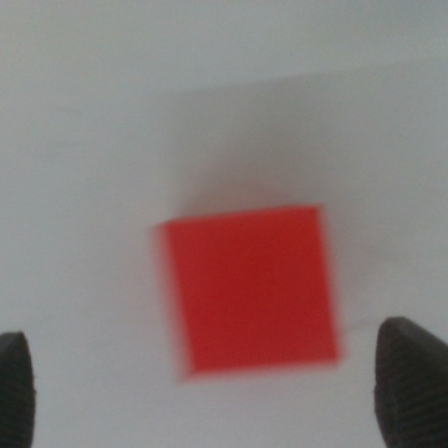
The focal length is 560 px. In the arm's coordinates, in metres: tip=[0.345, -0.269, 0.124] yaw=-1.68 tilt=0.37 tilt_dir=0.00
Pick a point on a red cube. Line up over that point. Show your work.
Red cube: pixel (248, 260)
Spot straight below the gripper: (220, 313)
Offset right in the image ≈ 0.010 m
Offset up in the image ≈ 0.016 m
Image right, in the arm's axes = (cos(yaw), sin(yaw)) = (cos(-1.68), sin(-1.68)) = (-0.109, -0.994)
Image up, in the arm's axes = (-sin(yaw), cos(yaw)) = (0.994, -0.109)
Move = offset right × image right + offset up × image up = 0.010 × (-0.109, -0.994) + 0.016 × (0.994, -0.109) = (0.015, -0.012) m
Target = tip + move = (0.345, -0.269) + (0.015, -0.012) = (0.360, -0.281) m
Length of the move = √(0.015² + (-0.012)²) = 0.019 m
Lined up before moving (within 0.02 m)? 0.019 < 0.02, so yes
